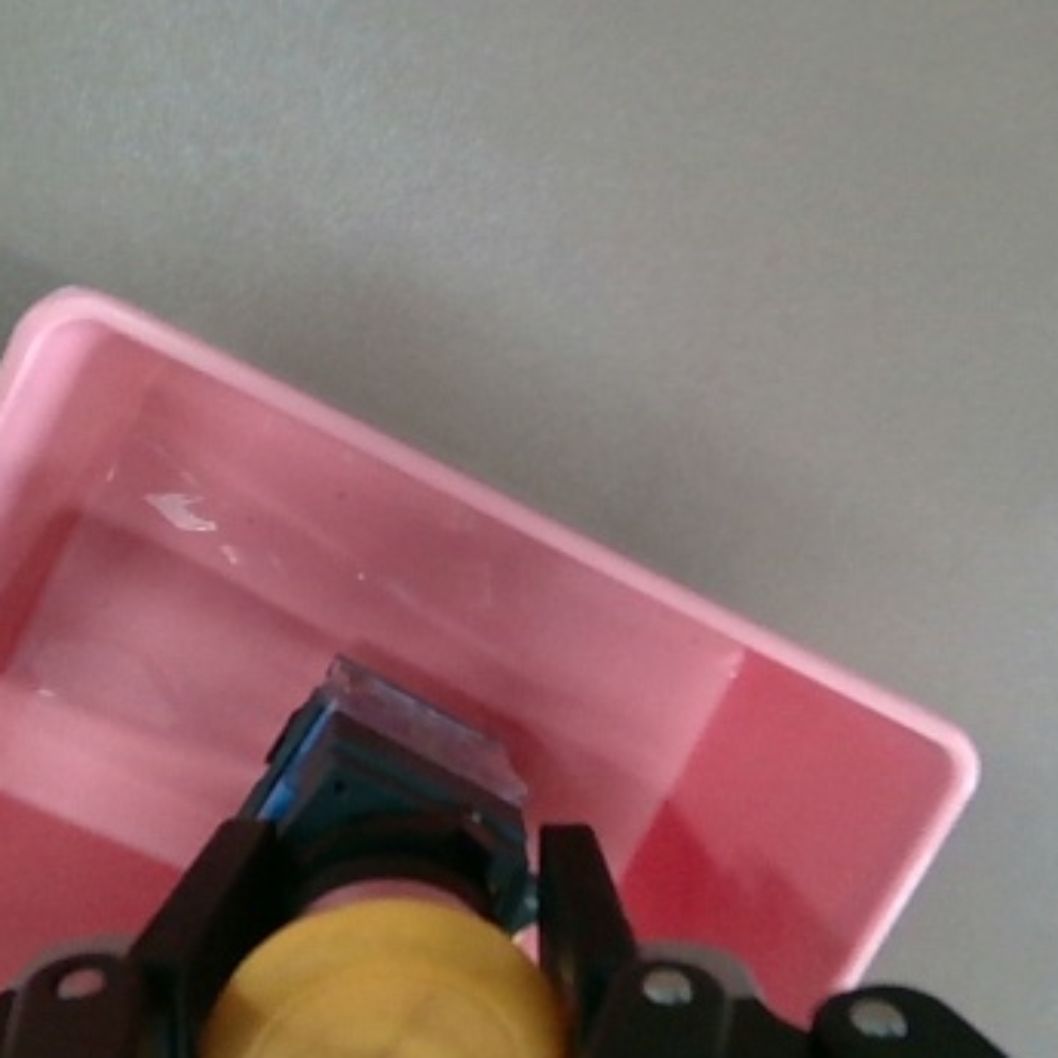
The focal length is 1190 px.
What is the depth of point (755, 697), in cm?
22.5
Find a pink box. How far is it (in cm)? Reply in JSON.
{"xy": [154, 550], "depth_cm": 21.7}
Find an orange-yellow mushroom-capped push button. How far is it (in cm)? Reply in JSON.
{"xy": [384, 1041], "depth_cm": 12.1}
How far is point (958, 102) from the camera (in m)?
0.23
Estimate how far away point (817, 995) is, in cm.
17.4
